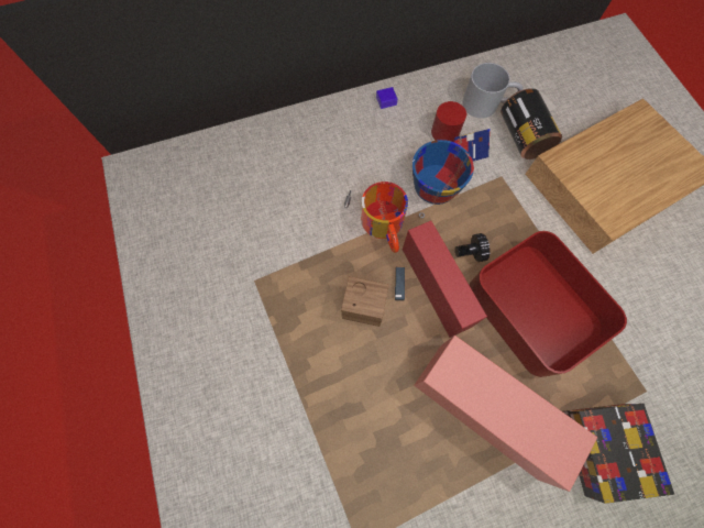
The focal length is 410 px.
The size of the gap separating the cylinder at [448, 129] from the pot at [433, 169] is 1.7 inches.
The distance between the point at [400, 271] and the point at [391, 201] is 5.3 inches.
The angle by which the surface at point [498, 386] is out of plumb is 90 deg.
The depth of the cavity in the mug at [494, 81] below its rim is 2.7 inches.
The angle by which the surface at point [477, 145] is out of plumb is 34 deg.
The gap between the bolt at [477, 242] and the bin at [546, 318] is 0.4 inches.
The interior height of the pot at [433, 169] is 2.2 inches.
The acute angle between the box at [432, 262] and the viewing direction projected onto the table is 24 deg.
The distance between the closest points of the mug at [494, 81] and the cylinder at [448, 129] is 1.5 inches.
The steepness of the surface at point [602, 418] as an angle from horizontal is 0 deg.
